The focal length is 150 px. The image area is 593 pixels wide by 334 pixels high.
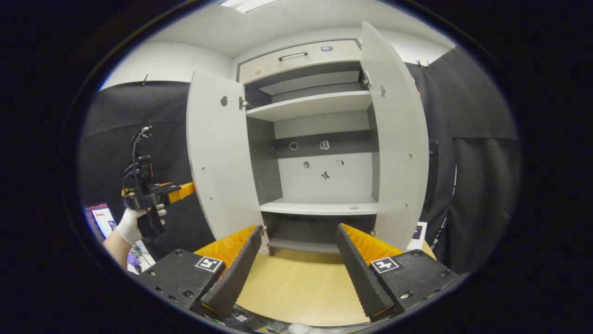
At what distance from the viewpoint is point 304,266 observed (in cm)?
65.0

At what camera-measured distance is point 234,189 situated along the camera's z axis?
515 millimetres

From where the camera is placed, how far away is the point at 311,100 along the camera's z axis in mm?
454

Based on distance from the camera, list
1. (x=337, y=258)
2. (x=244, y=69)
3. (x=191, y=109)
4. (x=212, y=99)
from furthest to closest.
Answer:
(x=337, y=258) > (x=244, y=69) > (x=212, y=99) > (x=191, y=109)

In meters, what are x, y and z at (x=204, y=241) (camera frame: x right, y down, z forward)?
(-0.838, 0.722, 1.002)

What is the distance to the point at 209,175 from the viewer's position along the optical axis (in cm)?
40.5

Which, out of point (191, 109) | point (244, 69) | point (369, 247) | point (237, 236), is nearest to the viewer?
point (369, 247)

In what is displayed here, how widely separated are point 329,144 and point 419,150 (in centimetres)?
60.7

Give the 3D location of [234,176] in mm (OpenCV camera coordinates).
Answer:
(-235, 23, 514)

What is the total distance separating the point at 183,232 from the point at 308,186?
1120mm

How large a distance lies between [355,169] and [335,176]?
11.8cm

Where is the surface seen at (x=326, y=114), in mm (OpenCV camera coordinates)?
(146, -316, 688)

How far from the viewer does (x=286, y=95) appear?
71.7 centimetres

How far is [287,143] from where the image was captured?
82.4cm

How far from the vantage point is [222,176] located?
461mm

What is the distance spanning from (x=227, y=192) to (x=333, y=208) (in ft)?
1.390

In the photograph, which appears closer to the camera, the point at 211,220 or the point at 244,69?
the point at 211,220

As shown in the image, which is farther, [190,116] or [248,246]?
[190,116]

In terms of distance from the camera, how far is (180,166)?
2.995 feet

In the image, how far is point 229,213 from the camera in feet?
1.571

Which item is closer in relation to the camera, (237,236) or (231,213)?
(237,236)

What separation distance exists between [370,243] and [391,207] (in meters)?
0.286

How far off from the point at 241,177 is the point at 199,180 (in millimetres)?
196
